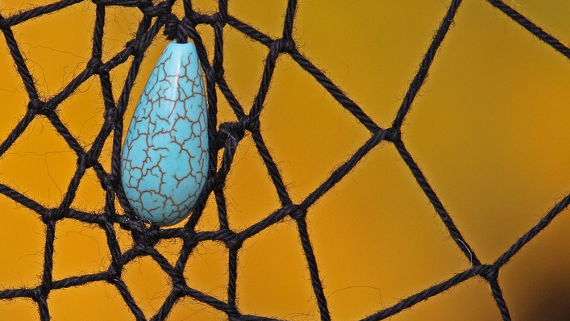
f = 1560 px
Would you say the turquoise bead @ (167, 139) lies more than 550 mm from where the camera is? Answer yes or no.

no

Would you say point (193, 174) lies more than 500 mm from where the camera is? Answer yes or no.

no

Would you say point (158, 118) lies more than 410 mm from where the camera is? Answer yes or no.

no

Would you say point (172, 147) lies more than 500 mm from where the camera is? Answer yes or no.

no

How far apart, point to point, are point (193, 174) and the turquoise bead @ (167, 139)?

7 mm

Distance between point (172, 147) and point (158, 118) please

5 mm

